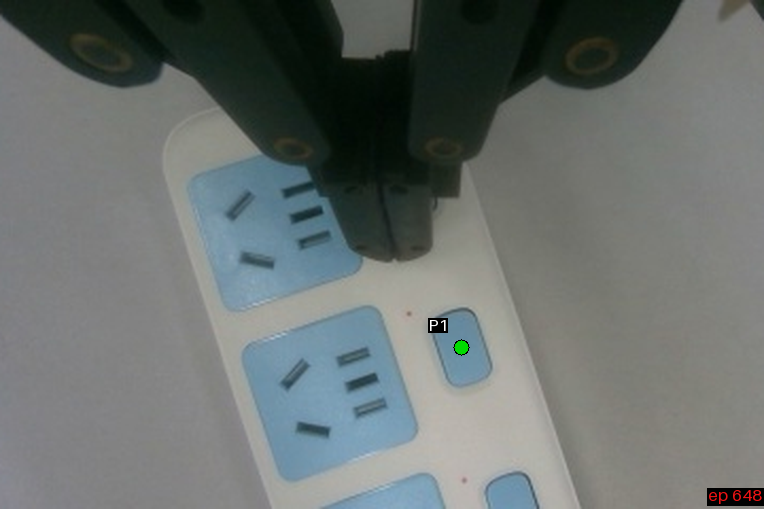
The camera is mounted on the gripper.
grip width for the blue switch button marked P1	0.011 metres
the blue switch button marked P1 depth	0.111 metres
